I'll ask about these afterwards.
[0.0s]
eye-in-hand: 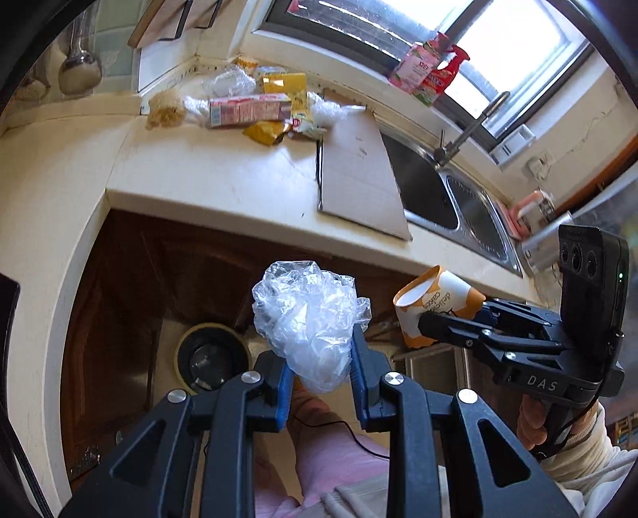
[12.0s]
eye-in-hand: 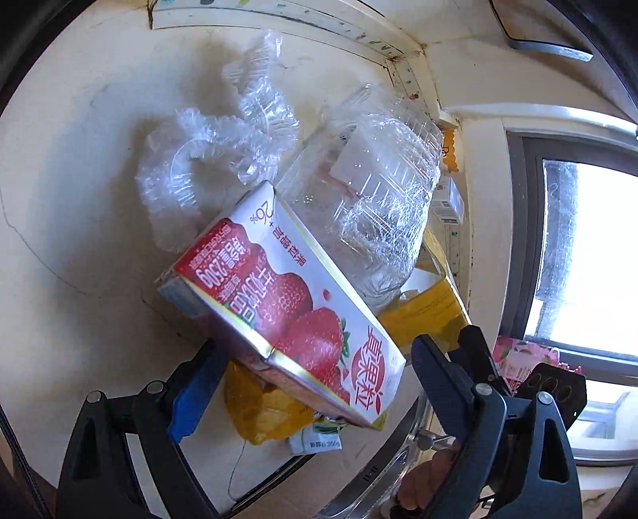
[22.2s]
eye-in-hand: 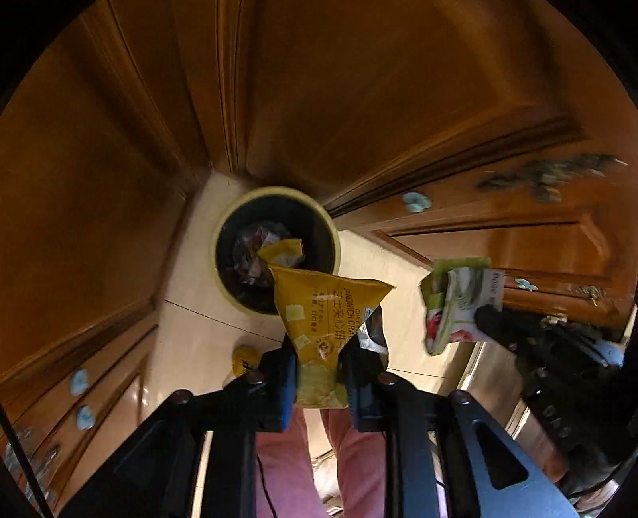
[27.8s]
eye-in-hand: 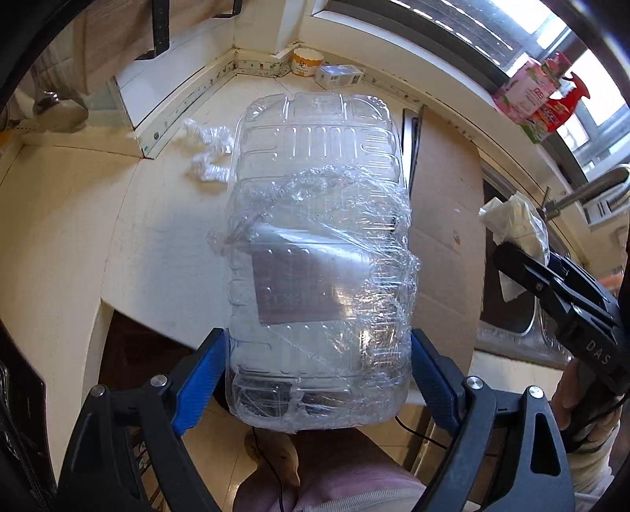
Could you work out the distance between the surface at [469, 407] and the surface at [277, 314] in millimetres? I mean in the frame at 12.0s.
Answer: 76mm
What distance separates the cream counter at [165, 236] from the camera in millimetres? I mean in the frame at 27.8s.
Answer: 221mm
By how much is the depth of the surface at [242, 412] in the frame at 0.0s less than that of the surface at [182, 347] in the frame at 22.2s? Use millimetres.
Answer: 534mm
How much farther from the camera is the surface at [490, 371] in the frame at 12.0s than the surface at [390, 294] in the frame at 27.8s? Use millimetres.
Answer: 21mm
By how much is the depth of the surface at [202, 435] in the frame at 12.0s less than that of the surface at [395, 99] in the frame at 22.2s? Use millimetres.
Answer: 43mm
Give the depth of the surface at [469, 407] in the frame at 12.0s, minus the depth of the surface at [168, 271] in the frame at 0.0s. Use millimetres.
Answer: -385mm
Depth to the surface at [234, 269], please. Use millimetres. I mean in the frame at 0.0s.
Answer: 422mm
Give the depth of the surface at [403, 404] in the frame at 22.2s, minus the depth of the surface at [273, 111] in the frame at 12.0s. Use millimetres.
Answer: -41mm
